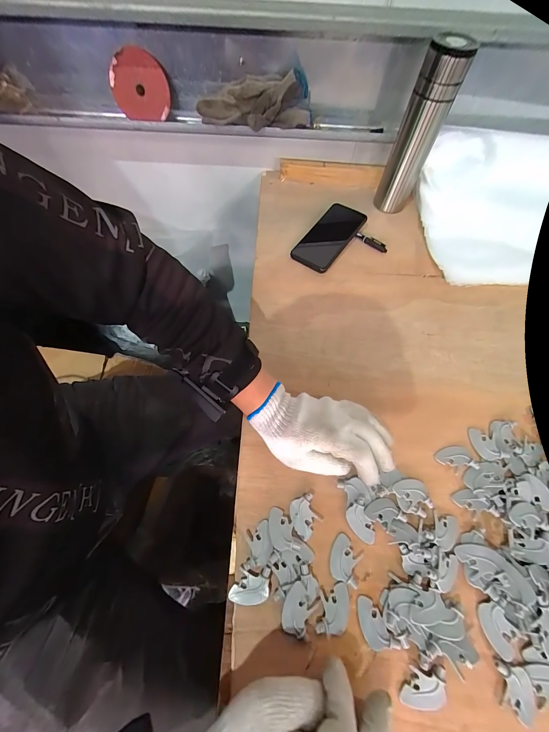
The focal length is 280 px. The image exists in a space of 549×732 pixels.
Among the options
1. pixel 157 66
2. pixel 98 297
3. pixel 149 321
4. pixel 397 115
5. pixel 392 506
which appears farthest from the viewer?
pixel 397 115

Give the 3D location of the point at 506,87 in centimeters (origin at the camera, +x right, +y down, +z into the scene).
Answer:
(47.4, -57.1, 57.0)

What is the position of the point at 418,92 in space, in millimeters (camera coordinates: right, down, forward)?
(233, -442, 451)

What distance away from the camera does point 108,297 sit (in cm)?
23.5

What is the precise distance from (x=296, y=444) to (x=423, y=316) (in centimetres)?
32.8

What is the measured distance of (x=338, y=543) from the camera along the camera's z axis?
12.65 inches

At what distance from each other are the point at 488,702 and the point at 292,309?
49.7cm

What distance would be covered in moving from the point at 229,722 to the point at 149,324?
33.8 cm

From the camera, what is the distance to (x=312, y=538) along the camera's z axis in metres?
0.324

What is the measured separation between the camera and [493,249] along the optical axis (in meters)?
0.513

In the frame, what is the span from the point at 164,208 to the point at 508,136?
745mm

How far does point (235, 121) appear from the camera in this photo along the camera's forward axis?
521 mm

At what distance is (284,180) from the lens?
0.618 m

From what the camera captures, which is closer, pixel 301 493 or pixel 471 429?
pixel 301 493

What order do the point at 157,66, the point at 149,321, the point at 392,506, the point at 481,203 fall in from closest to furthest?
the point at 149,321 → the point at 392,506 → the point at 157,66 → the point at 481,203

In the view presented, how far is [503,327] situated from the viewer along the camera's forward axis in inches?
18.41

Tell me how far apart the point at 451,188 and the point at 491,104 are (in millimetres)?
225

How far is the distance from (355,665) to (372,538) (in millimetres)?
114

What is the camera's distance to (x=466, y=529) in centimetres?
33.1

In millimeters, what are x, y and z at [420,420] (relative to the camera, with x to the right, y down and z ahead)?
(204, 77, 392)

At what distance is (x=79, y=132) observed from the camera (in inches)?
22.29

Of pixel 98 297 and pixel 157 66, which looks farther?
pixel 157 66

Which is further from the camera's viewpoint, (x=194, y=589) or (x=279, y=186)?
(x=279, y=186)
